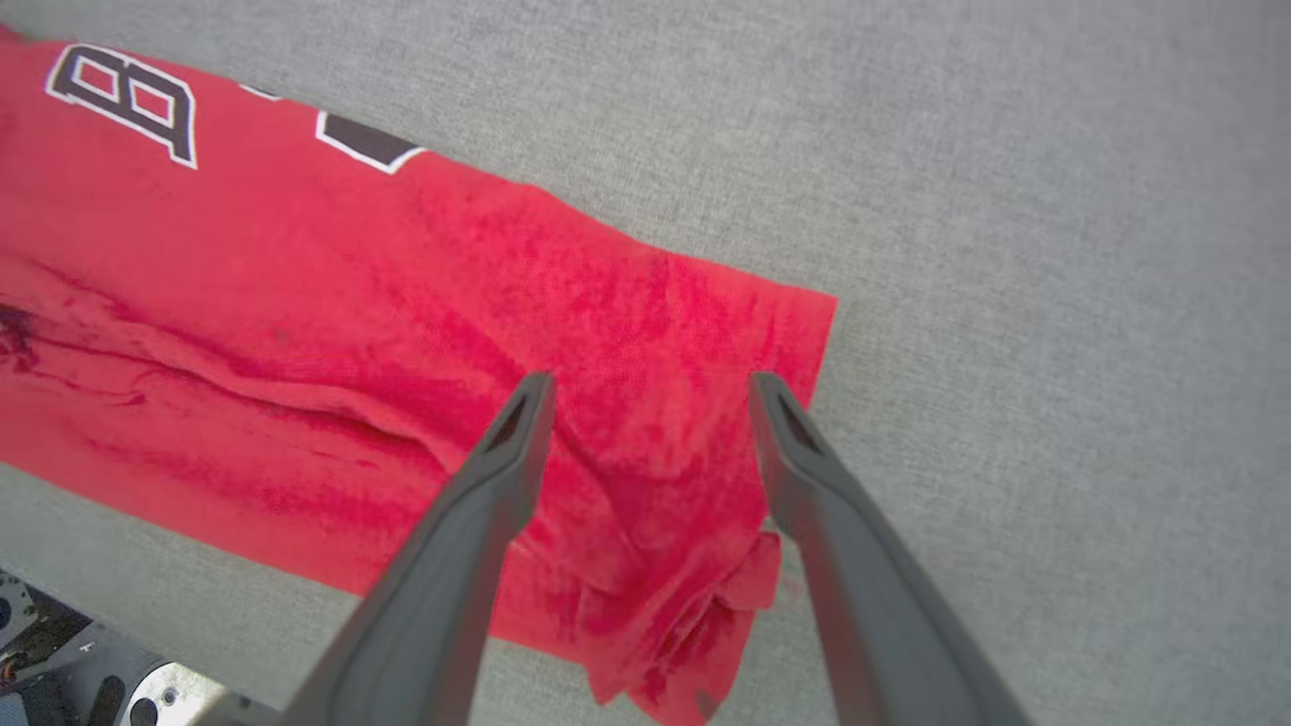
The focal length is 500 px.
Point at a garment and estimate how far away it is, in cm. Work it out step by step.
Location: (302, 301)
Opposite edges: (290, 572), (444, 156)
Size in the image = sqrt((444 - 290)^2 + (572 - 156)^2) = 444 px
Physical size: about 14.9 cm
Distance = focal length * physical size / size in the image = 500 * 14.9 / 444 = 16.8 cm
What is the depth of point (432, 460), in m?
0.16
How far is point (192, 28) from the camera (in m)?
0.18
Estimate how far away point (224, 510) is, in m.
0.16
